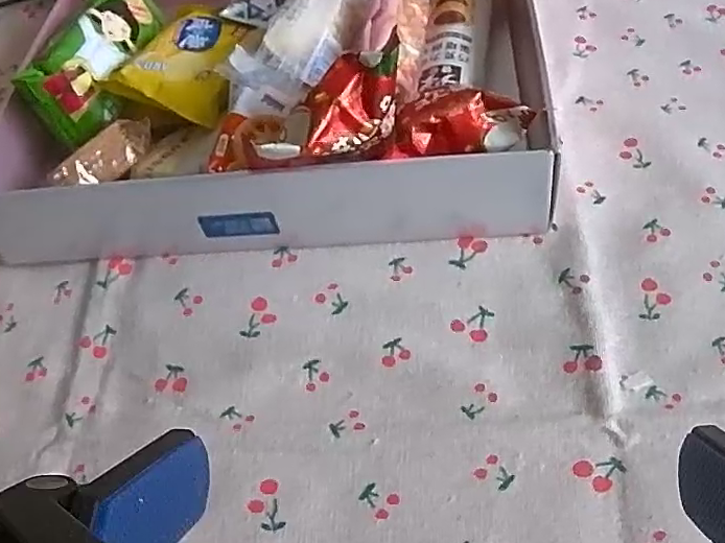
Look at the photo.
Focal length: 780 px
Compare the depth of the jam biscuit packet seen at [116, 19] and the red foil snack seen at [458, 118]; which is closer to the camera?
The red foil snack
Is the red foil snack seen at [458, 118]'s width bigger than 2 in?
No
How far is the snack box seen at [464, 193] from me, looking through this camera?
29.7 cm
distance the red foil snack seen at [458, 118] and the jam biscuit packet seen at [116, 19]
19.6 cm
